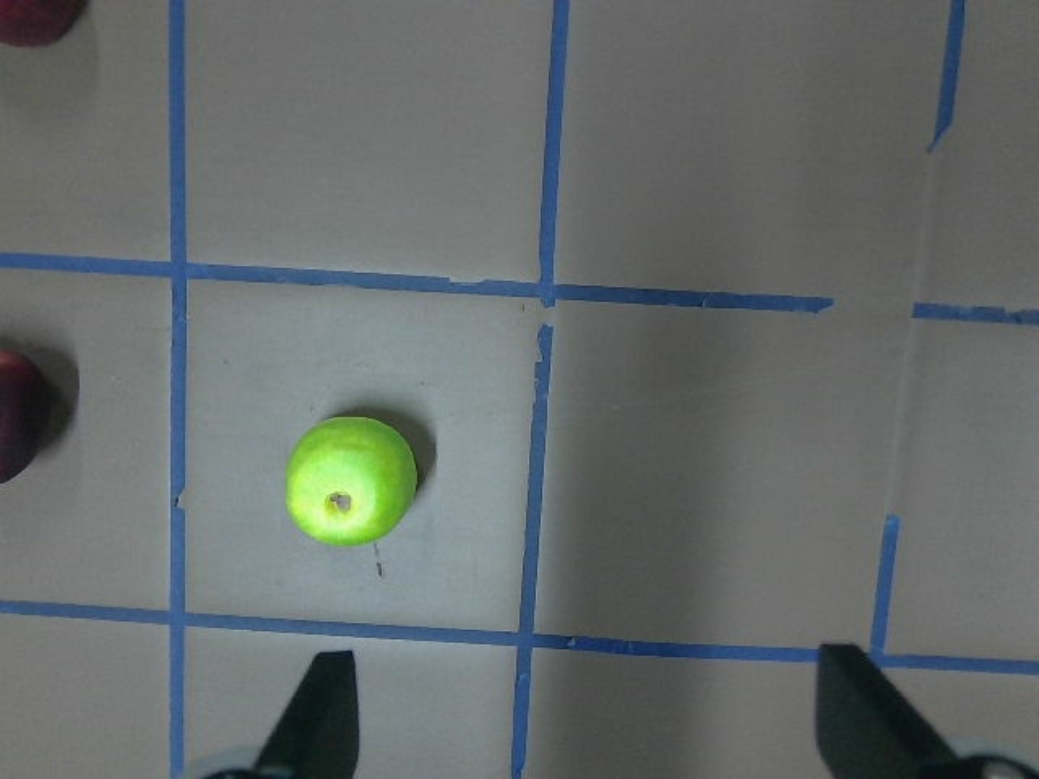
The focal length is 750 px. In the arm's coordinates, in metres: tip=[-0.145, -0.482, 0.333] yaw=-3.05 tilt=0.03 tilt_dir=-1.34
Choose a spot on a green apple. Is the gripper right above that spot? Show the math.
Green apple: pixel (351, 477)
Where the gripper would land: (549, 436)
Error right in the picture: about -0.116 m
Error up in the picture: about -0.012 m
Picture right, in the arm's axes = (cos(yaw), sin(yaw)) = (cos(-3.05), sin(-3.05)) = (-0.996, -0.091)
Picture up, in the arm's axes = (-sin(yaw), cos(yaw)) = (0.091, -0.996)
Move = error right * picture right + error up * picture up = -0.116 * (-0.996, -0.091) + (-0.012) * (0.091, -0.996) = (0.114, 0.023) m
Target = tip + move = (-0.145, -0.482) + (0.114, 0.023) = (-0.031, -0.459) m
Distance to move = sqrt(0.114^2 + 0.023^2) = 0.116 m
Lined up (within 0.02 m)? 0.116 >= 0.02, so no
